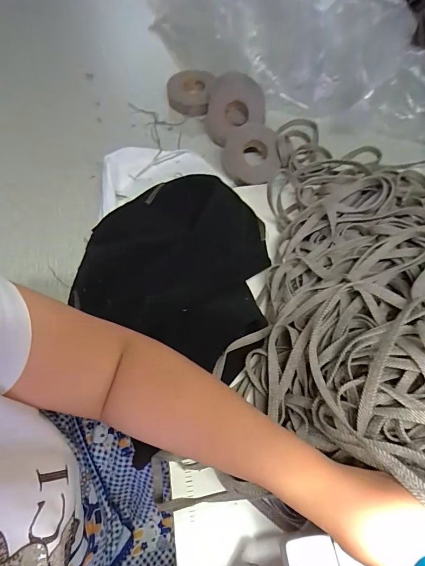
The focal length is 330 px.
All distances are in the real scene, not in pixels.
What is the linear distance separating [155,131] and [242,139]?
0.151m

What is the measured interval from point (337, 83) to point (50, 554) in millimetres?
740

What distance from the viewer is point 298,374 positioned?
13.87 inches

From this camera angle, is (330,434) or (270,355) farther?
(270,355)

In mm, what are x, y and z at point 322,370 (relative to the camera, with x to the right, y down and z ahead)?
(114, 95, 336)

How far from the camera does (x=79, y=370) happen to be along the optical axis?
284 mm

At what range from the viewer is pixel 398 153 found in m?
0.632

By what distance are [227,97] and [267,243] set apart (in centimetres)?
28.5

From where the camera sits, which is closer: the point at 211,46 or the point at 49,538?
the point at 49,538

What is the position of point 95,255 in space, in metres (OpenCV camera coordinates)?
(-0.161, -0.029, 0.475)

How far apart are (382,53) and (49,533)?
2.343 feet

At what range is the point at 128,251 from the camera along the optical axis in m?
0.482

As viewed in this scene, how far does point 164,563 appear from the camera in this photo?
1.320ft

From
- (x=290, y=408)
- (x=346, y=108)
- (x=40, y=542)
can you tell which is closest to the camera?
(x=40, y=542)

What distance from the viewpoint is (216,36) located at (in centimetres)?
70.2

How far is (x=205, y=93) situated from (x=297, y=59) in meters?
0.176

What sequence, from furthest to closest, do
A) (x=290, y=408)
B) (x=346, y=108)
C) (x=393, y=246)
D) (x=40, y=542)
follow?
(x=346, y=108), (x=393, y=246), (x=290, y=408), (x=40, y=542)

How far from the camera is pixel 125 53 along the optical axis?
36.90 inches

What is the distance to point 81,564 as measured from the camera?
334 mm

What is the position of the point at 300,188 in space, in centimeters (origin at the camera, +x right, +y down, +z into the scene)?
(12.5, -12.3, 50.4)

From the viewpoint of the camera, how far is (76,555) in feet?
1.070

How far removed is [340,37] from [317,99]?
8.7 centimetres
